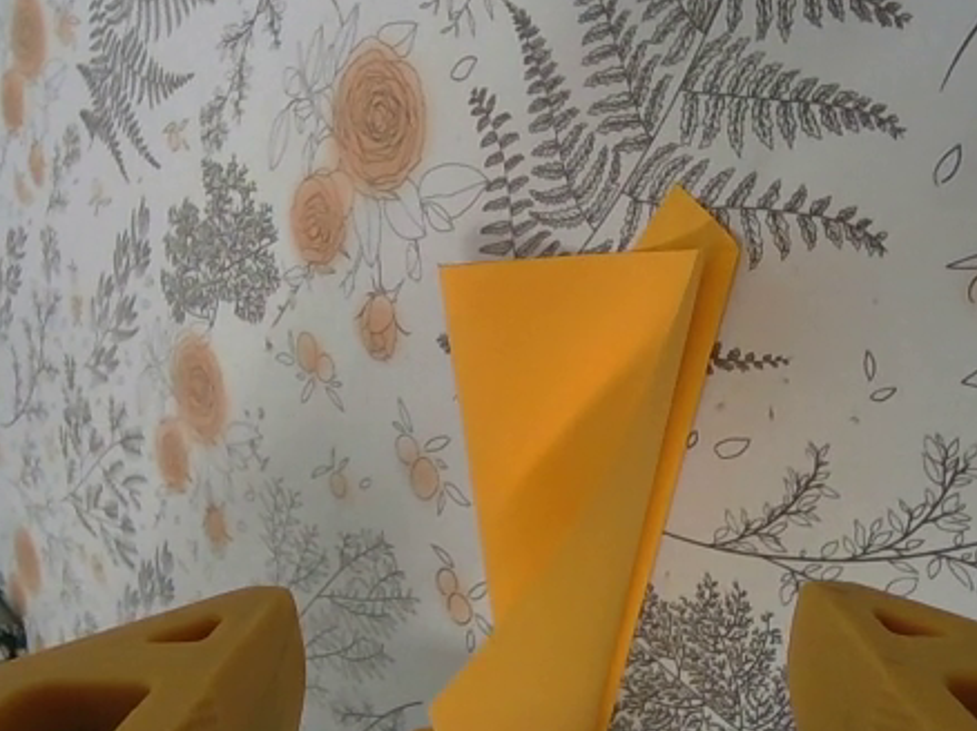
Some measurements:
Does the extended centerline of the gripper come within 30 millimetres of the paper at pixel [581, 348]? Yes
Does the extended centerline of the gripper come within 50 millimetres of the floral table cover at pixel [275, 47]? No
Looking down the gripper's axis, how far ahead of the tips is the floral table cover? ~204 millimetres
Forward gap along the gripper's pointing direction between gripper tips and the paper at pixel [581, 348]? ~96 millimetres
